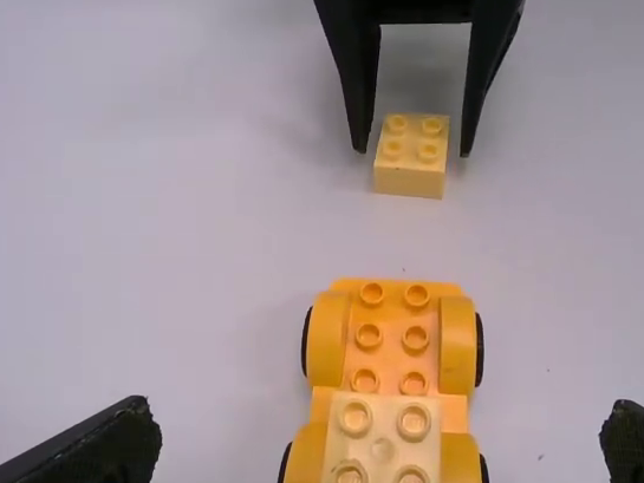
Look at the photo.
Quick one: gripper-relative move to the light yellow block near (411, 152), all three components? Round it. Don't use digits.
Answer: right by two centimetres, then up by two centimetres, then forward by fourteen centimetres
